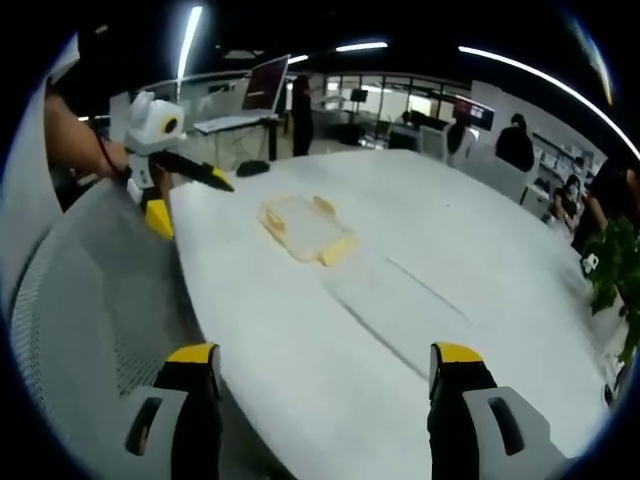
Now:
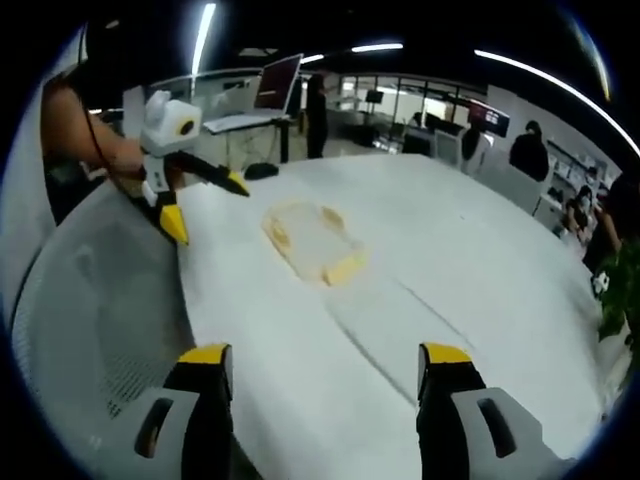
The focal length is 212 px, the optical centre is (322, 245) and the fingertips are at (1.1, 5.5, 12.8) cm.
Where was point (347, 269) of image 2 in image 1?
[341, 251]
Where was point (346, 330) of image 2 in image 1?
[345, 305]
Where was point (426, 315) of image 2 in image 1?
[424, 294]
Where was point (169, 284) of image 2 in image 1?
[170, 272]
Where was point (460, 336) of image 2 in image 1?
[460, 314]
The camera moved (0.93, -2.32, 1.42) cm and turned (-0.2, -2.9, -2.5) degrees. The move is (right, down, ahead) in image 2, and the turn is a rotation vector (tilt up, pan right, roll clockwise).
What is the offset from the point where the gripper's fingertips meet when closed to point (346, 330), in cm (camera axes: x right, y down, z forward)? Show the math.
Same point in image 1: (345, 305)
Lens distortion: too large to triangulate
Depth ≈ 21.8 cm
Right of the camera ≈ 2.7 cm
Down from the camera ≈ 9.4 cm
Offset = (right, down, depth) − fingertips = (2.7, 9.4, 21.8) − (1.1, 5.5, 12.8) = (1.6, 3.9, 9.0) cm
Between the fingers? no
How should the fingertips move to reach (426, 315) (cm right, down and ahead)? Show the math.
Same point in image 1: (424, 294)
Lens distortion: too large to triangulate
Depth ≈ 23.5 cm
Right of the camera ≈ 13.2 cm
Down from the camera ≈ 8.9 cm
Offset = (right, down, depth) − fingertips = (13.2, 8.9, 23.5) − (1.1, 5.5, 12.8) = (12.1, 3.4, 10.7) cm
Between the fingers? no
